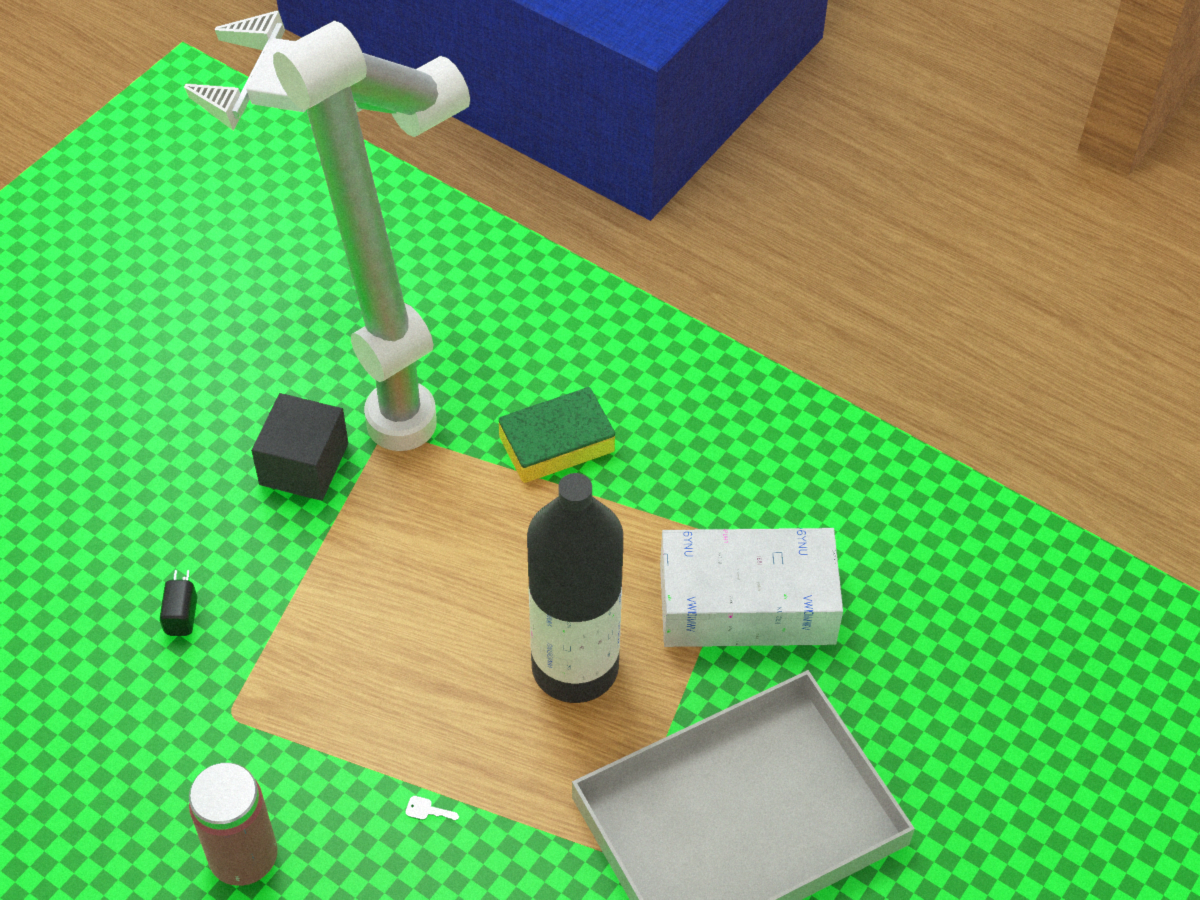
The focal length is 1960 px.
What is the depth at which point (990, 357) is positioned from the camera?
3363mm

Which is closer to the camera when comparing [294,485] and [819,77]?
[294,485]

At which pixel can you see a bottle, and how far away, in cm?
(575,593), 177.3 cm

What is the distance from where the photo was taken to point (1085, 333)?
339.6 centimetres

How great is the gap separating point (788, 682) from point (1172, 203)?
6.536 ft

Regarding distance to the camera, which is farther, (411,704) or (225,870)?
(411,704)

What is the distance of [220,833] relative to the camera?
1729mm

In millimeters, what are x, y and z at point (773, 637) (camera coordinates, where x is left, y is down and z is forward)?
(-174, 188, 1967)

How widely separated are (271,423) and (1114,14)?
2.422 m

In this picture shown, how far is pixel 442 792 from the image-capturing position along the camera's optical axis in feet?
6.171

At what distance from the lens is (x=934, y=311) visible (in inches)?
134.72

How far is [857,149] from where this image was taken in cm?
365.1

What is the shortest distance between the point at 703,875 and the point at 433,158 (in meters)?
2.065

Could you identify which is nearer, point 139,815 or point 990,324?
point 139,815

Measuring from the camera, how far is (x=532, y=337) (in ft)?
7.262

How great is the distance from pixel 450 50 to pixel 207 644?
1824mm

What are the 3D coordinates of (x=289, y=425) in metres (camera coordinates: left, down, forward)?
(0.326, -0.026, 2.056)

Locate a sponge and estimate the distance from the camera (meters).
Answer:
(556,434), 2.091 meters

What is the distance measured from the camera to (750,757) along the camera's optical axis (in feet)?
6.244
